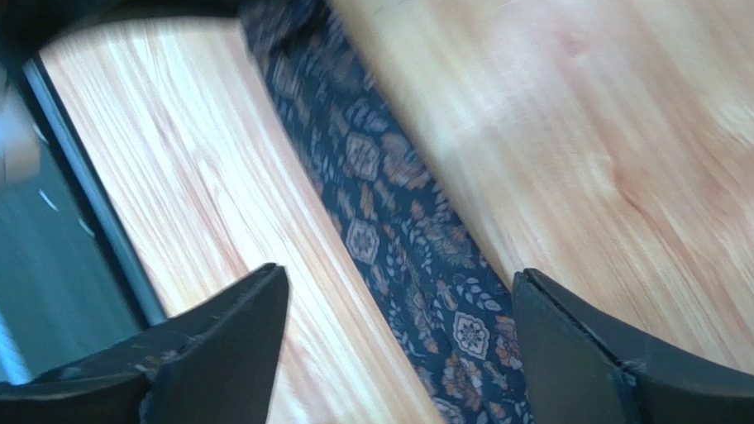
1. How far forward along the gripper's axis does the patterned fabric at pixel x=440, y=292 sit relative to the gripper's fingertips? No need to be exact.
4 cm
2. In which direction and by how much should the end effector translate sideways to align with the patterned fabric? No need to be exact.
Right: 2 cm
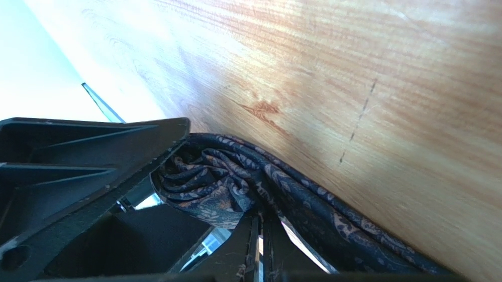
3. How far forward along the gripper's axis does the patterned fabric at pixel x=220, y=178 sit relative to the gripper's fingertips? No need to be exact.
1 cm
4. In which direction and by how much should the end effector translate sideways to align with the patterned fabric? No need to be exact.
Left: 2 cm
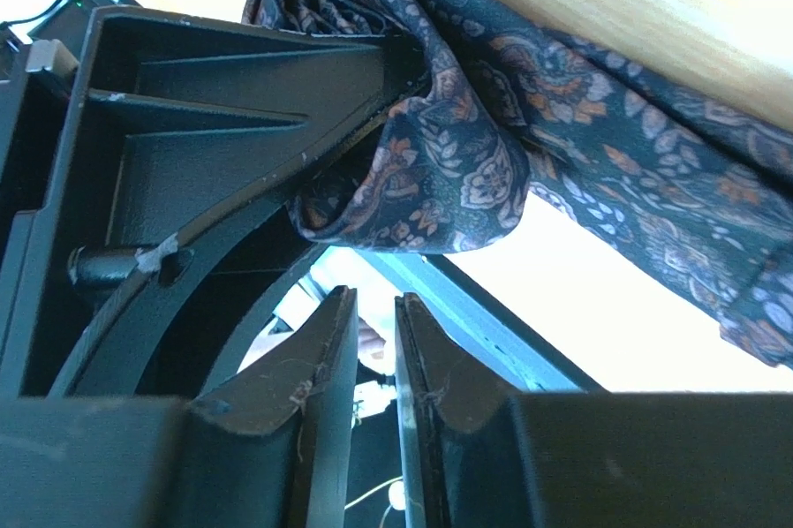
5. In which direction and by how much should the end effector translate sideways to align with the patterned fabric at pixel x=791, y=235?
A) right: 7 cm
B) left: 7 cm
A) right: 7 cm
